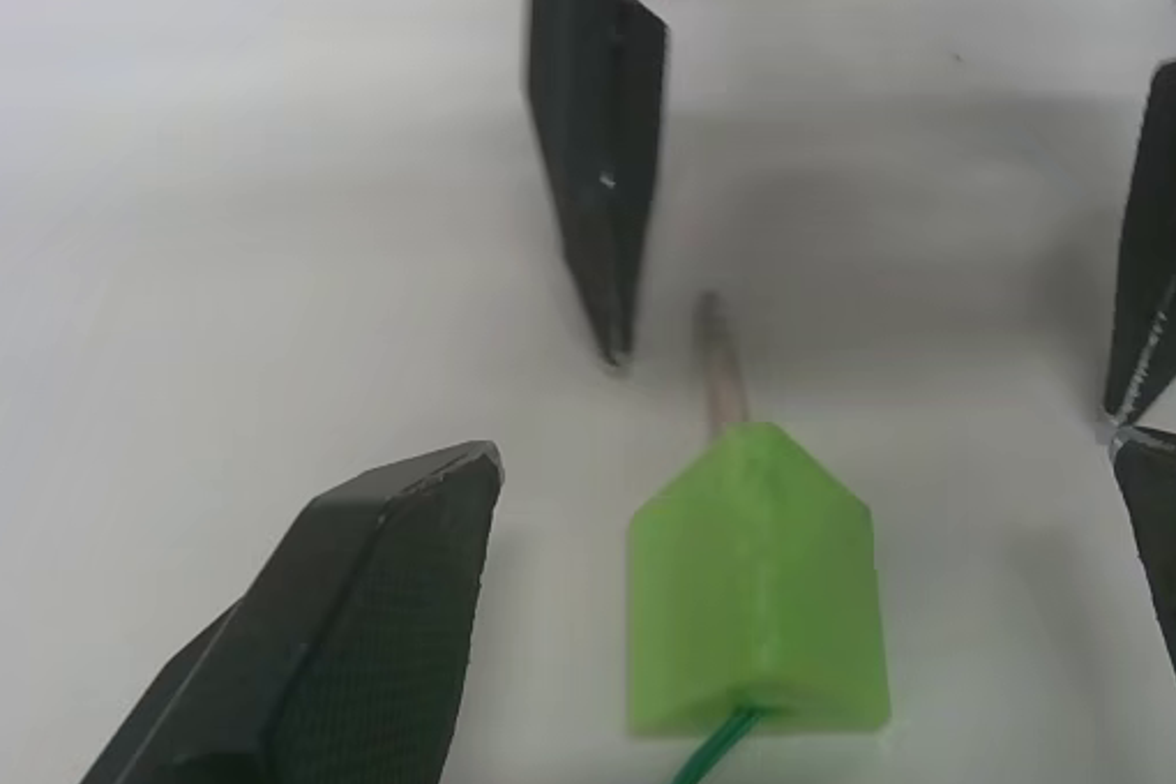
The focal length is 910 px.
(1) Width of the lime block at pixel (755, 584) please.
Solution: About 3.0 centimetres.
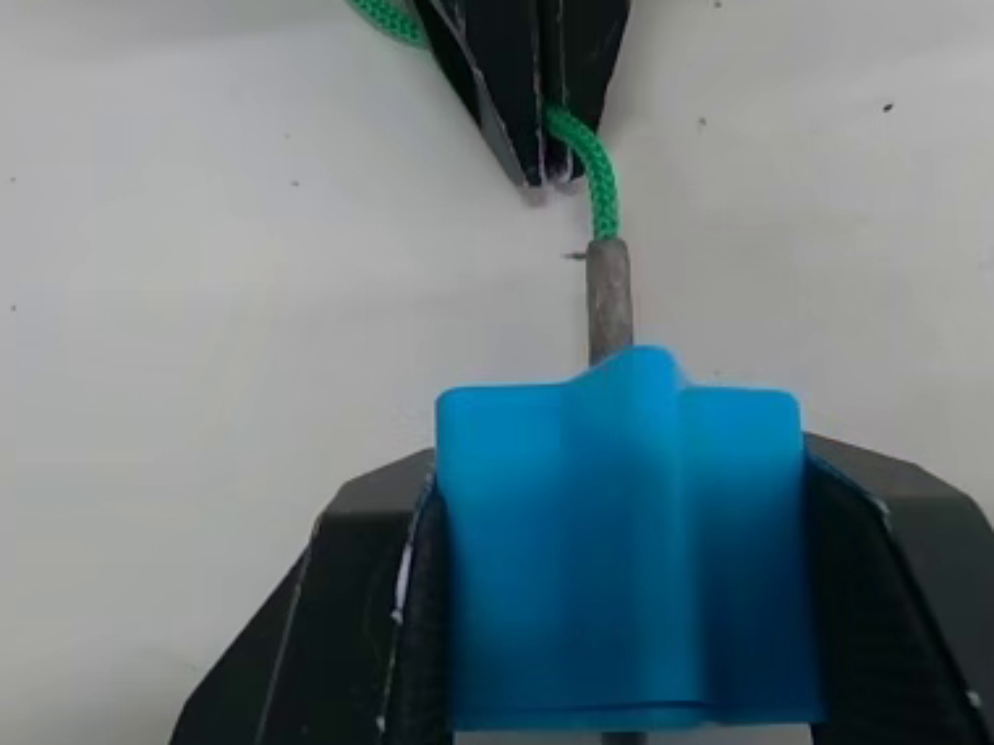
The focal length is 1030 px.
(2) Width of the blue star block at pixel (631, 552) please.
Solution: About 2.8 centimetres.
